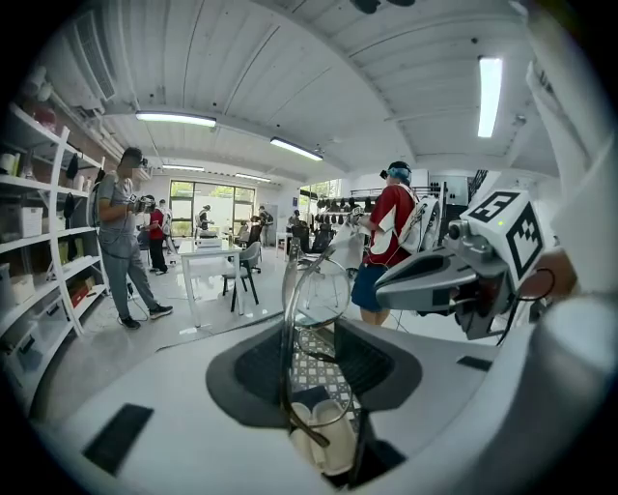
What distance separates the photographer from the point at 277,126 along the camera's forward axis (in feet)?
7.188

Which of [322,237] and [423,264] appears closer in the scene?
[423,264]

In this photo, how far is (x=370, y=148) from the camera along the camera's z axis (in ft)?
8.776

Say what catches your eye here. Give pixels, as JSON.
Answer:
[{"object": "glasses", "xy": [317, 291]}]

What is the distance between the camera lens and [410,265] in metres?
0.151

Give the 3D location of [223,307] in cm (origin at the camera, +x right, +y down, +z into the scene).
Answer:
(-109.7, 76.1, 162.5)

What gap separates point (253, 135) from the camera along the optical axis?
7.135ft

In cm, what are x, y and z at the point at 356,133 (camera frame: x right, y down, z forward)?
(90.4, -218.1, 225.8)

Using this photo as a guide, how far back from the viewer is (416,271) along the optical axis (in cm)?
14.4

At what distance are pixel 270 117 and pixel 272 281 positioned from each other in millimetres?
2955

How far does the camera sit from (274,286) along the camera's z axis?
2.445 m

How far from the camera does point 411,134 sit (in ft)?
6.172

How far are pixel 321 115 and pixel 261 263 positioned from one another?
3456mm

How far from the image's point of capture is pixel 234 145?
2810mm

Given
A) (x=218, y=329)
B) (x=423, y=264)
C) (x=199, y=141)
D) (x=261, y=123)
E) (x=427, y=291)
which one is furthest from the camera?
(x=199, y=141)

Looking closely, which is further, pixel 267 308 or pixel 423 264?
pixel 267 308

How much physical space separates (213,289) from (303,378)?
2292 mm

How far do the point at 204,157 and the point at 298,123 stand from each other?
9.223 feet
